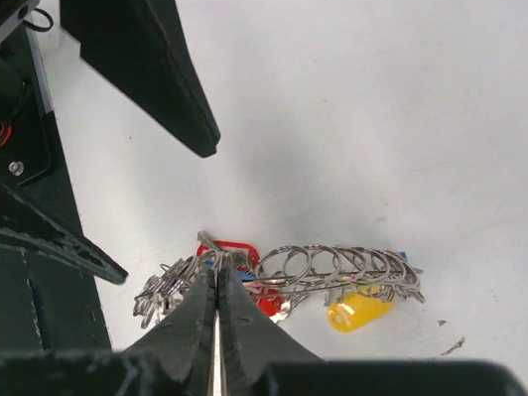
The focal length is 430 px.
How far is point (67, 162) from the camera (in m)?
0.399
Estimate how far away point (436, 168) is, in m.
0.299
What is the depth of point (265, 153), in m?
0.341
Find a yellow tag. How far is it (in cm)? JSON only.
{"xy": [351, 313], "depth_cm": 28.9}
